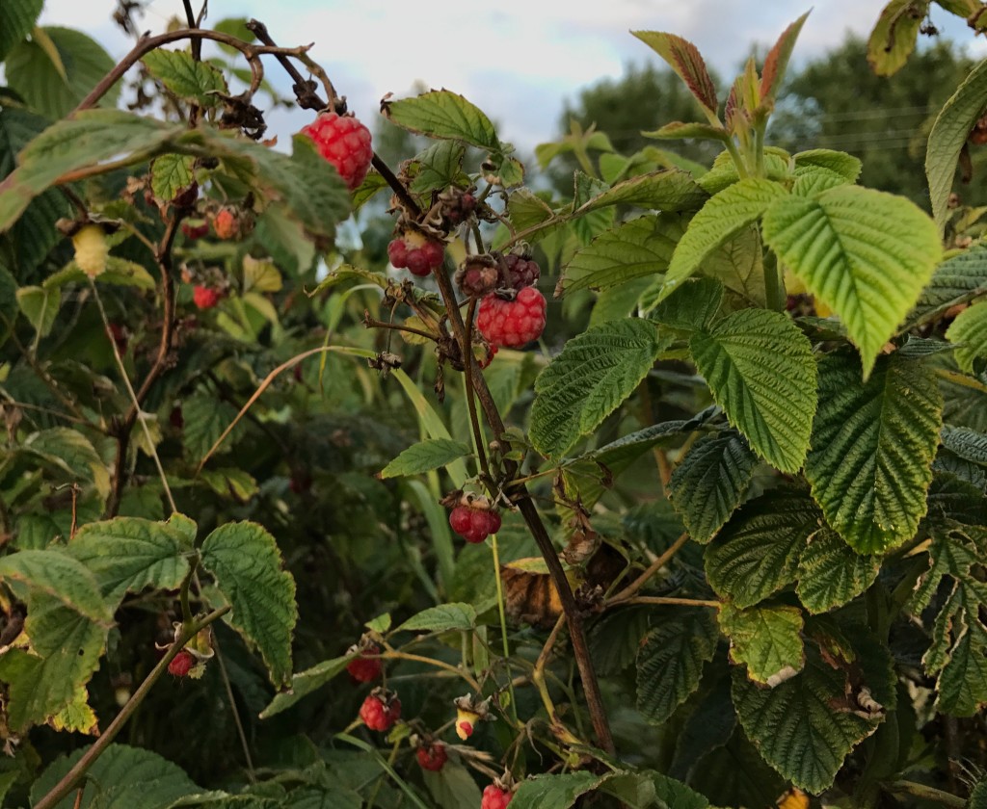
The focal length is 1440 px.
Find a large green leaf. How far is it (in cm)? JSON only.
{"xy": [874, 448], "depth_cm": 43.5}
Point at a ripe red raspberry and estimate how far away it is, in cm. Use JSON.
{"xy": [342, 145], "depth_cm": 40.0}
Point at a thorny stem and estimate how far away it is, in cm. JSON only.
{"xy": [512, 470], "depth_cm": 47.0}
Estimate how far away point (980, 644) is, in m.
0.455
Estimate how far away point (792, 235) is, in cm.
39.3
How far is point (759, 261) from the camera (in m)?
0.476
